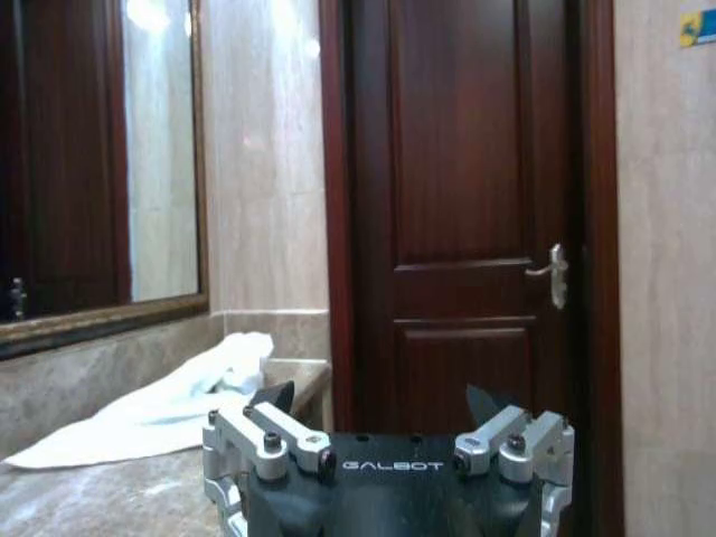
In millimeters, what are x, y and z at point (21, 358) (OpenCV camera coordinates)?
(-605, 116, 646)

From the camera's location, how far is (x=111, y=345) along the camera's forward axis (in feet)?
2.685

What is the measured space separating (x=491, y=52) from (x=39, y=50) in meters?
1.789

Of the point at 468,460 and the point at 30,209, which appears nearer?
the point at 468,460

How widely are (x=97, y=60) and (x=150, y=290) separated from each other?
75.0 centimetres

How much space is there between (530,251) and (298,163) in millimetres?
778

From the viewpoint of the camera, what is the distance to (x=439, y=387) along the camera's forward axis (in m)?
1.223

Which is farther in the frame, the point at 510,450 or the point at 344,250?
the point at 344,250

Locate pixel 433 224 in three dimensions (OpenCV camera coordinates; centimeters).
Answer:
(23.6, -11.8, 121.3)

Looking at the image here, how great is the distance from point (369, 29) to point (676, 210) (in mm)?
1000

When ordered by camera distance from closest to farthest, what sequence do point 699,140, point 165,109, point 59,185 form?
point 699,140 → point 165,109 → point 59,185

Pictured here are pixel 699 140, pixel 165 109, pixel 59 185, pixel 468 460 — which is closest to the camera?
pixel 468 460

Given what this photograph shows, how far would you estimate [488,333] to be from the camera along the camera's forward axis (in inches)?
46.61

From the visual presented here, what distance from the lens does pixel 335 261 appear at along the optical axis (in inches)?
45.49

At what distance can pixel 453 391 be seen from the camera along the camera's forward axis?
3.983ft

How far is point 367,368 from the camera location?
126.5 cm

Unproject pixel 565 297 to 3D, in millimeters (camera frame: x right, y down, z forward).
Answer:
(628, 59, 1123)

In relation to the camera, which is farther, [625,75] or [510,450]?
[625,75]

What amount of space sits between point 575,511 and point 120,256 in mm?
1638

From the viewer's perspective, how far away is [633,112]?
100.1 centimetres

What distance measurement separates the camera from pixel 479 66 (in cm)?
117.1

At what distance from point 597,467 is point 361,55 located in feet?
3.933

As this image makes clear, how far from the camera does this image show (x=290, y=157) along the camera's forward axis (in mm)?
1211
